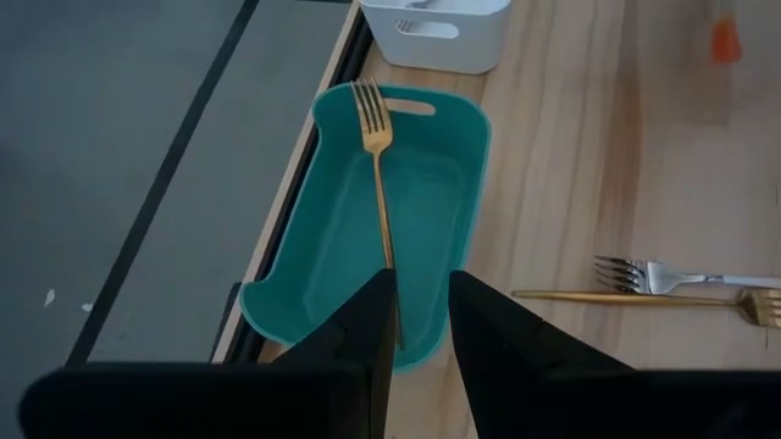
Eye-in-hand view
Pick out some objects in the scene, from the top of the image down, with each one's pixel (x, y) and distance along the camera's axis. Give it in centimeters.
- white plastic basket: [453, 35], 34.6 cm
- gold fork: [376, 127], 31.5 cm
- teal plastic tray: [433, 167], 35.9 cm
- silver fork: [627, 276], 30.3 cm

